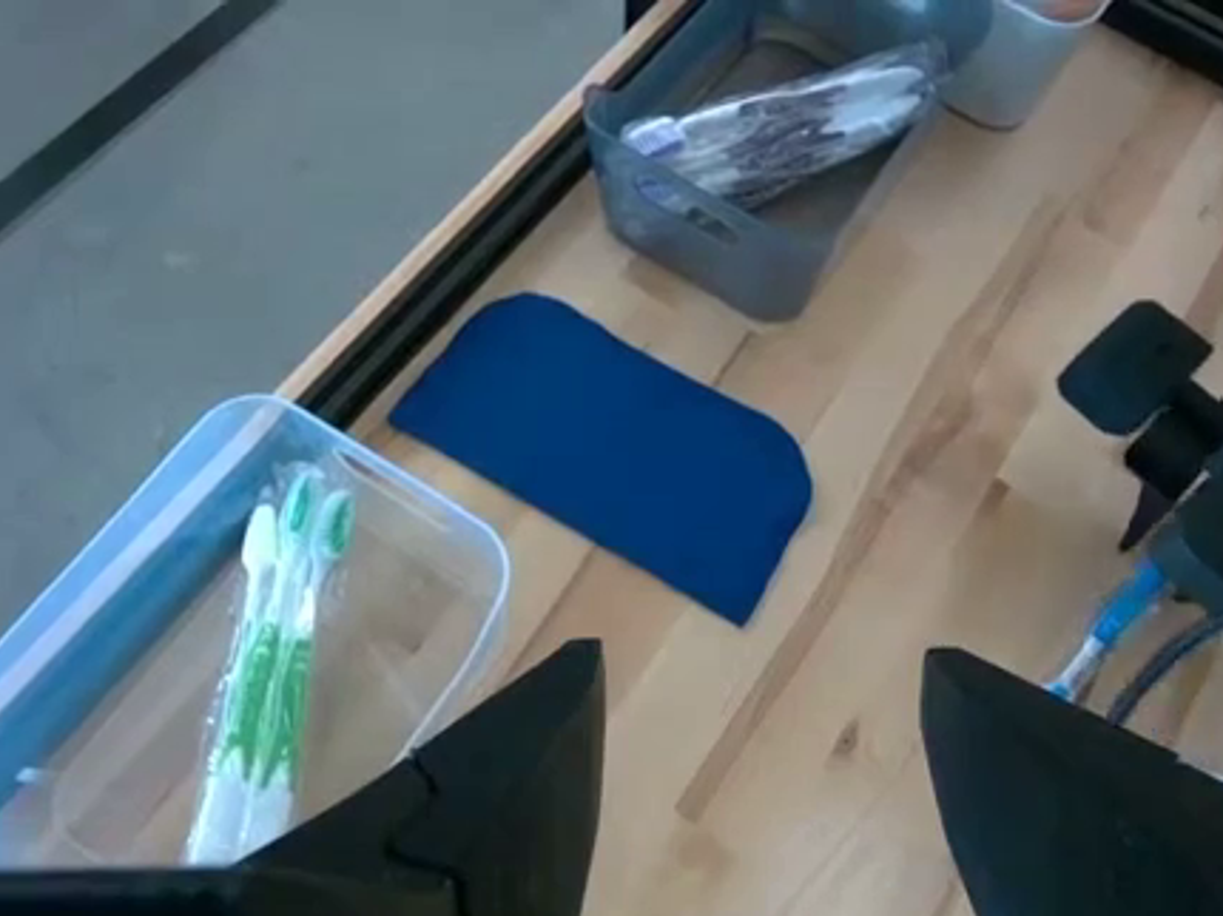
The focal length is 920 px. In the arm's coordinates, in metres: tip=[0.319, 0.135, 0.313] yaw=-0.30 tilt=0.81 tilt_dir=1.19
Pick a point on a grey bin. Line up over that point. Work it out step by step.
Grey bin: pixel (732, 254)
Where the gripper would land: (648, 886)
Offset right in the picture ≈ 0.033 m
Offset up in the picture ≈ 0.279 m
Picture right, in the arm's axes = (cos(yaw), sin(yaw)) = (cos(-0.30), sin(-0.30)) = (0.955, -0.296)
Picture up, in the arm's axes = (-sin(yaw), cos(yaw)) = (0.296, 0.955)
Move = offset right * picture right + offset up * picture up = 0.033 * (0.955, -0.296) + 0.279 * (0.296, 0.955) = (0.114, 0.257) m
Goal = tip + move = (0.319, 0.135) + (0.114, 0.257) = (0.433, 0.392) m
Length of the move = sqrt(0.114^2 + 0.257^2) = 0.281 m
Lined up already (within 0.02 m)? 0.281 >= 0.02, so no
